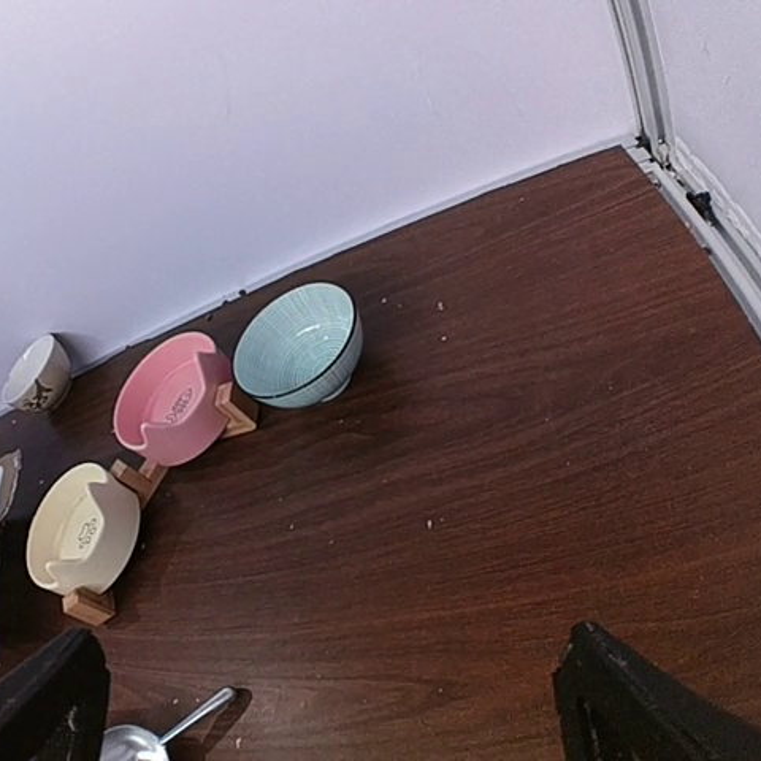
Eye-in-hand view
| the pale blue bowl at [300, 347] sideways correction | left 2.2 centimeters |
| the scoop at [127, 741] L-R distance from jaws | left 14.1 centimeters |
| tool-frame up/down offset to the scoop at [127, 741] | down 27.2 centimeters |
| remaining fingertip advance to the pale blue bowl | 36.1 centimeters |
